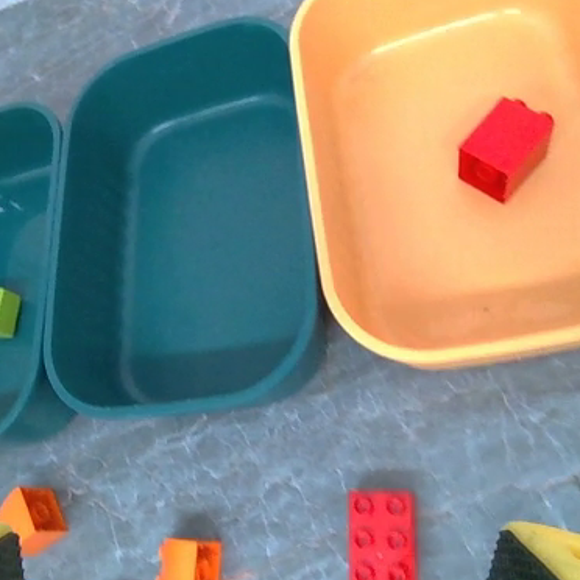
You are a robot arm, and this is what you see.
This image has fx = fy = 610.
**Question:** The arm nudges the red oblong brick located at (382,558) directly toward the orange brick located at (189,568). In which image direction does the red oblong brick located at (382,558) move, left or right?
**Answer:** Left.

**Question:** To line the red oblong brick located at (382,558) up horizontally with the orange brick located at (189,568) in the image, which way should it slide, right or left?
**Answer:** Left.

